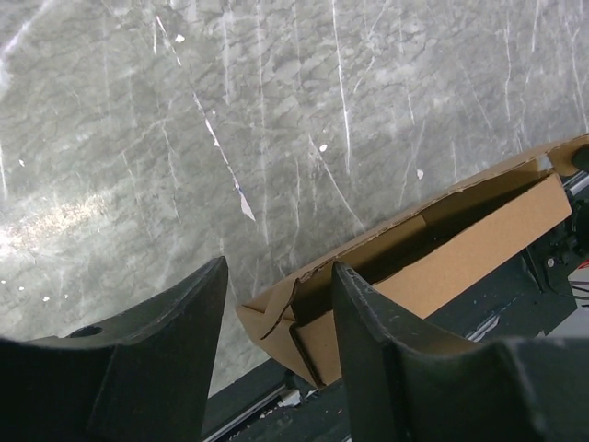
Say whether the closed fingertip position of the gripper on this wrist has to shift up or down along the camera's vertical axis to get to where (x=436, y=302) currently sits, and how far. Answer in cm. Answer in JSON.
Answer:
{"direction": "down", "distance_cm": 2.2}

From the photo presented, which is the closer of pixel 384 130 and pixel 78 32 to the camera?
pixel 78 32

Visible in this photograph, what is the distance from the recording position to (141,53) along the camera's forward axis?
264 mm

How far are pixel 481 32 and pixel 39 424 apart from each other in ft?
1.618

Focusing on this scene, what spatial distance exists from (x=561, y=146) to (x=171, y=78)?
0.872 ft

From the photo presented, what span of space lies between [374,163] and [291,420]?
0.231 metres

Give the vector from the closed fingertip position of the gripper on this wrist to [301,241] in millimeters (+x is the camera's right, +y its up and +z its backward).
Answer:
(13, 2, -152)

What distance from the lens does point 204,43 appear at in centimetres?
28.2

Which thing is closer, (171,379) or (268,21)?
(171,379)

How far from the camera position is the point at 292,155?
0.303m

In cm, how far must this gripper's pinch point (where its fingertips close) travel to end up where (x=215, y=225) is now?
13.8

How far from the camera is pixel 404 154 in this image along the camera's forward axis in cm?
34.8

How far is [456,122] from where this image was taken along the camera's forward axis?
37.6 centimetres

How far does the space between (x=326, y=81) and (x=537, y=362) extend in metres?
0.320

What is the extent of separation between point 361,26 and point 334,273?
0.959 ft

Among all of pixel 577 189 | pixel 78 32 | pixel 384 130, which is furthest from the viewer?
pixel 577 189

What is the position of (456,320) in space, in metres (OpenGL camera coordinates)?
(0.162, -0.097, -0.355)

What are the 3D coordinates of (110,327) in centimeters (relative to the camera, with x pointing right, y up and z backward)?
(-3.9, -2.2, -7.7)

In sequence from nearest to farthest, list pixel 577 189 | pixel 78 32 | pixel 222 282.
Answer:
pixel 222 282 < pixel 78 32 < pixel 577 189

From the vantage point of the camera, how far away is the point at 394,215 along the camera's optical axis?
0.338 m

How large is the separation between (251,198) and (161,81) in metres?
0.110

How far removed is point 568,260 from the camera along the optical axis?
1.349ft

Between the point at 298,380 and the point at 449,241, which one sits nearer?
the point at 449,241

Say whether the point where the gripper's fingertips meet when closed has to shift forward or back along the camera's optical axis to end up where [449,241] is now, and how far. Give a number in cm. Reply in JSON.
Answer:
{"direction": "forward", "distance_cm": 3.5}

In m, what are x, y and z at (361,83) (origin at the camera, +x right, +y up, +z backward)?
(0.063, 0.130, -0.335)

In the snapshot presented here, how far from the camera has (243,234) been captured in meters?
0.284

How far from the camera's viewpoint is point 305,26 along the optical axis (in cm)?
31.7
